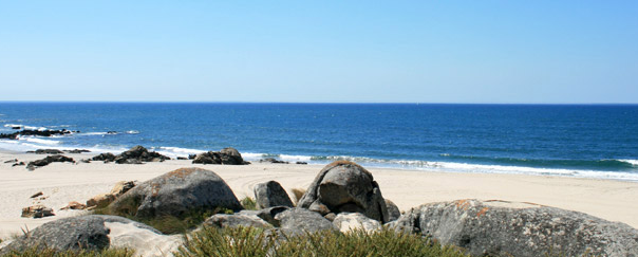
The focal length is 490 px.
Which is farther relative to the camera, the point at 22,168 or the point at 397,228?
the point at 22,168

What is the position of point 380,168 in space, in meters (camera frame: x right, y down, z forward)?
(4.07, 2.62, 31.63)

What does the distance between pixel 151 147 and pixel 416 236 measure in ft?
153

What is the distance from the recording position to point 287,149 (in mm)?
47273

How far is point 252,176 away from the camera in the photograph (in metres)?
23.8

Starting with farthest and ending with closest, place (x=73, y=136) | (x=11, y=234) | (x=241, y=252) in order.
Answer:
(x=73, y=136), (x=11, y=234), (x=241, y=252)

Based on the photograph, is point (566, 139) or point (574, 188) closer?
point (574, 188)

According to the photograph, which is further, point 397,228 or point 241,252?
point 397,228

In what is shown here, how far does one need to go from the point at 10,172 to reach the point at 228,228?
2326 cm

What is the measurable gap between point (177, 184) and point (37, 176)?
1529 cm

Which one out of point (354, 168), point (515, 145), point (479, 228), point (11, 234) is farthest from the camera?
point (515, 145)

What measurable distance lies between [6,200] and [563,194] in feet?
67.4

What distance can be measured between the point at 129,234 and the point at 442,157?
35.3 m

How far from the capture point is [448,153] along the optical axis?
4233 cm

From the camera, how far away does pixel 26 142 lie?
48.7 meters

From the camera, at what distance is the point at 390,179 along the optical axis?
958 inches

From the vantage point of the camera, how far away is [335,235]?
219 inches

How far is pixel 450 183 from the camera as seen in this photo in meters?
23.3

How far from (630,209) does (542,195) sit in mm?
3683

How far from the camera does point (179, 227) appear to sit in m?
9.39

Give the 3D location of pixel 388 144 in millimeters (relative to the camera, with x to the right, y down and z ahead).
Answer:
(7442, 1702, 51751)

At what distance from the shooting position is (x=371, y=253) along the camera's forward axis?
461cm

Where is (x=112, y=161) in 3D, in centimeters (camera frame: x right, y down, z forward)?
(-1296, 210, 3213)
